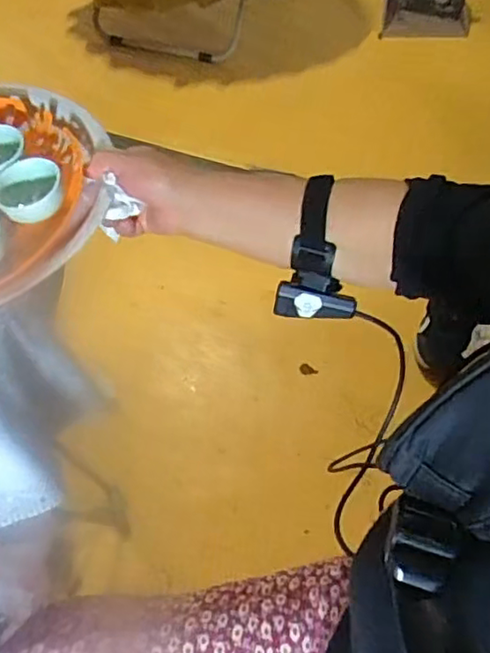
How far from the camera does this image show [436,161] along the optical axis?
1.86 metres

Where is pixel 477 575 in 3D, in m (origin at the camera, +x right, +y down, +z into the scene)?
(0.100, 0.107, 0.261)

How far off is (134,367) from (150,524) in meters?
0.34

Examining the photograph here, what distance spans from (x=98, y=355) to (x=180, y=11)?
1.03m

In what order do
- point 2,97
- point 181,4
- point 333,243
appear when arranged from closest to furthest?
point 333,243 < point 2,97 < point 181,4

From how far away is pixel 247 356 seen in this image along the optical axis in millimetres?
1175

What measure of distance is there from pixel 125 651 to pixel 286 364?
73.9cm

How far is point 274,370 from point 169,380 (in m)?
0.21

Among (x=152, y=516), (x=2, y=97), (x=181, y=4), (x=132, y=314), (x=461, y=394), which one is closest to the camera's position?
(x=461, y=394)

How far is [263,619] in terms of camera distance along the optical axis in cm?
47.8

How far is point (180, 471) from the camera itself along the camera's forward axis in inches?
40.75

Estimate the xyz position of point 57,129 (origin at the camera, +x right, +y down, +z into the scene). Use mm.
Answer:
(-178, -188, 579)

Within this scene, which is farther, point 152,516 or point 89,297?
point 89,297

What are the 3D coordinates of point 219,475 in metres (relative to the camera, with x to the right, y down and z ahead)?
(-0.042, 0.251, 1.038)

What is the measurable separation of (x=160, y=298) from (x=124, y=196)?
2.463 ft

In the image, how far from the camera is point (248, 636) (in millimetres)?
470

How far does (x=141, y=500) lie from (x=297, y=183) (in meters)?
0.68

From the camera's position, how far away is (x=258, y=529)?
1.00 meters

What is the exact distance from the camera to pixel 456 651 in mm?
260

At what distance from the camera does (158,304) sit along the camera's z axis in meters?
1.27

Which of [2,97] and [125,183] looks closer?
[125,183]

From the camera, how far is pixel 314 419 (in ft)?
3.63

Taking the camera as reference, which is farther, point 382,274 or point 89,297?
point 89,297
